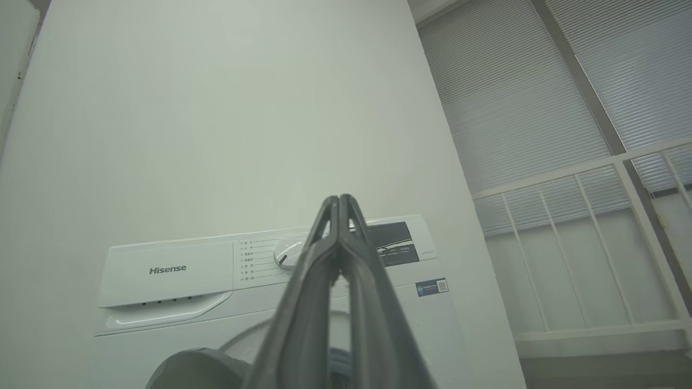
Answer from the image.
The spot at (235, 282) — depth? about 44.5 cm
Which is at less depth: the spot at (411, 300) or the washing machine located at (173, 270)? the washing machine located at (173, 270)
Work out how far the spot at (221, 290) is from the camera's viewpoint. about 43.4 cm
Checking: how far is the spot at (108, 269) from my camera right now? about 40.2 cm
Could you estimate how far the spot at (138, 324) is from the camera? about 38.7 cm
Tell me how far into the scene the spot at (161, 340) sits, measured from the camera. about 38.9 cm
